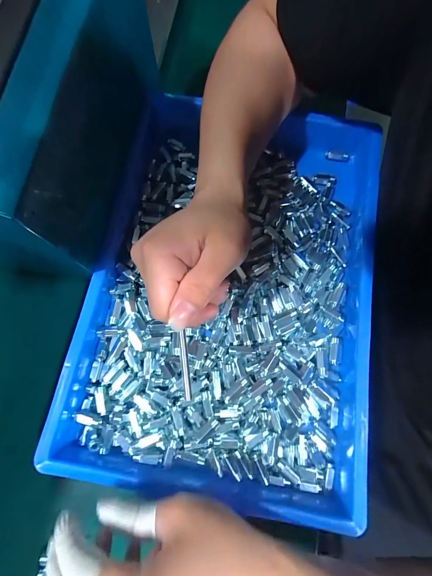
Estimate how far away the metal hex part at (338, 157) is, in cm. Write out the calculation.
Edge pixels: (325, 155), (349, 159)
True span ~ 3.2 cm
Apparent span = sqrt((349 - 325)**2 + (159 - 155)**2) = 24 px
Focal length ~ 280 px
Depth = focal length * true span / apparent span = 280 * 3.2 / 24 = 37.3 cm
